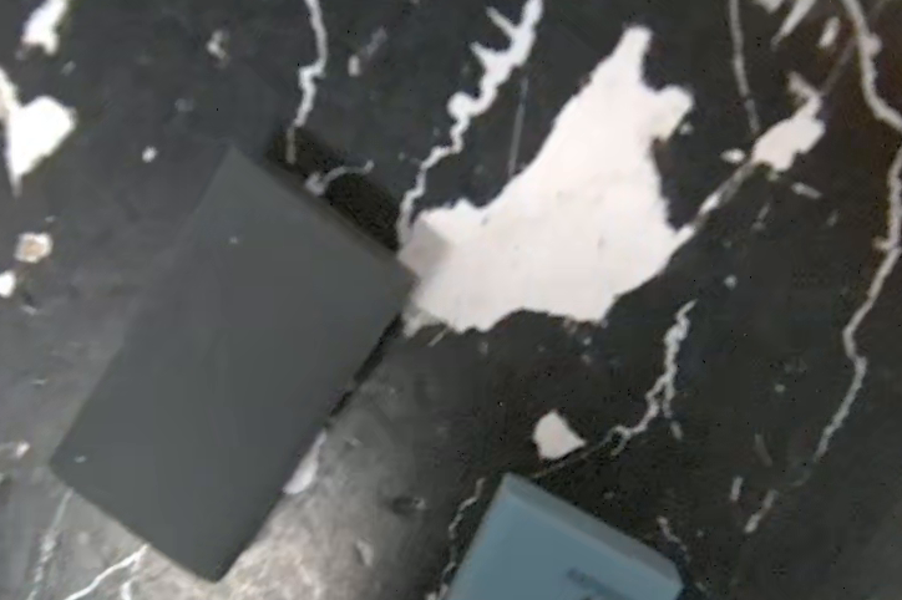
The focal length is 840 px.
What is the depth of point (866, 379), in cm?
10.6
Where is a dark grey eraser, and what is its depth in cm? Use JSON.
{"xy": [273, 300], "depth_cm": 9.8}
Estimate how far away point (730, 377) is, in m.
0.11
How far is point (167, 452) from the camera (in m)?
0.10
